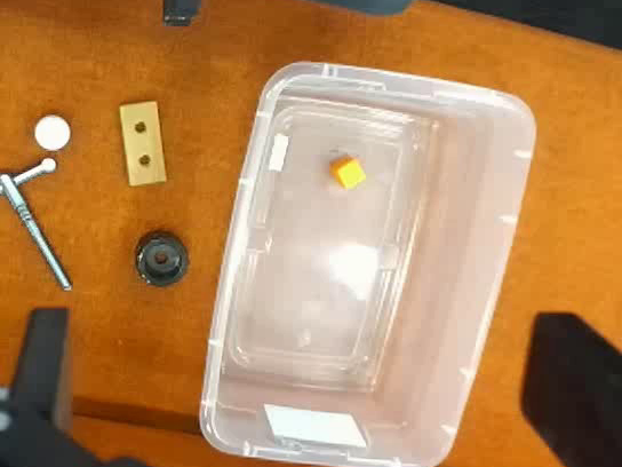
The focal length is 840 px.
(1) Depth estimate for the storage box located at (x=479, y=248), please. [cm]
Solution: 91.1 centimeters
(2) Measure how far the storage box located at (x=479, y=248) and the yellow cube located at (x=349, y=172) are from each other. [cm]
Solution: 15.4 centimeters
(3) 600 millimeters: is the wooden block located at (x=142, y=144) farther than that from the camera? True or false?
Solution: True
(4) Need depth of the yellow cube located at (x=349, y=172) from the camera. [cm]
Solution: 92.8 centimeters
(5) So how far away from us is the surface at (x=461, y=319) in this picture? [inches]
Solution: 36.4 inches
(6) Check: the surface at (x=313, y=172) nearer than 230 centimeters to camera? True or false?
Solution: True
